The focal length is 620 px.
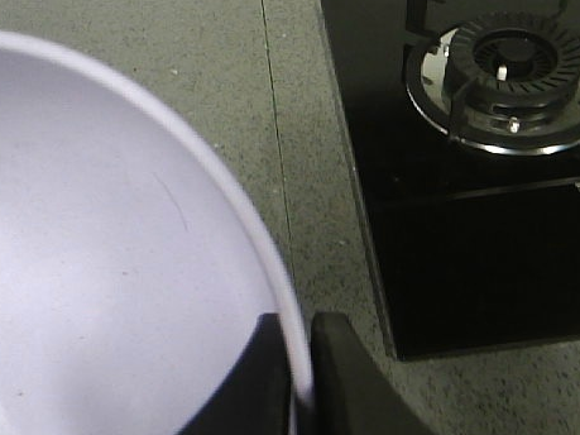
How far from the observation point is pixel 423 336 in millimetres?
401

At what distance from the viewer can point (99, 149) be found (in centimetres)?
13.6

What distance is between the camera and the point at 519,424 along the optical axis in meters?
0.37

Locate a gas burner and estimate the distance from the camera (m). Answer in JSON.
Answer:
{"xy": [519, 71], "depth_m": 0.502}

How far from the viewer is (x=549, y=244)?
43.3 cm

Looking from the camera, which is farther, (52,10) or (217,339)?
(52,10)

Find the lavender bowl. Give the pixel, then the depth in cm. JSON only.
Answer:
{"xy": [66, 300], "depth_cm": 15.6}

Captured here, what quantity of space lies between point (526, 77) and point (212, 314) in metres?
0.44

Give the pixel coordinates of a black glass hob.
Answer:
(507, 172)

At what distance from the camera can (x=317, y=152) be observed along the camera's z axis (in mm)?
509

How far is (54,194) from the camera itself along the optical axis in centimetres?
14.7

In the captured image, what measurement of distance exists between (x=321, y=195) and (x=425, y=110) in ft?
0.38

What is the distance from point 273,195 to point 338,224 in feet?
0.19

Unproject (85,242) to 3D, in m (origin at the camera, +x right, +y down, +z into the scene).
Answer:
(-0.049, 0.006, 0.151)

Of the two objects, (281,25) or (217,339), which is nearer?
(217,339)

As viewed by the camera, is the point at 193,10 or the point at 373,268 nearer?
the point at 373,268

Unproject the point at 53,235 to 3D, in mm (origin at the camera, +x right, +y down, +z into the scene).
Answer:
(-57, 4, 152)

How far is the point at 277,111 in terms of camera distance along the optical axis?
542mm

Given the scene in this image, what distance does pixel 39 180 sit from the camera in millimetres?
145

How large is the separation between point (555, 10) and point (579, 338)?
33.7 centimetres
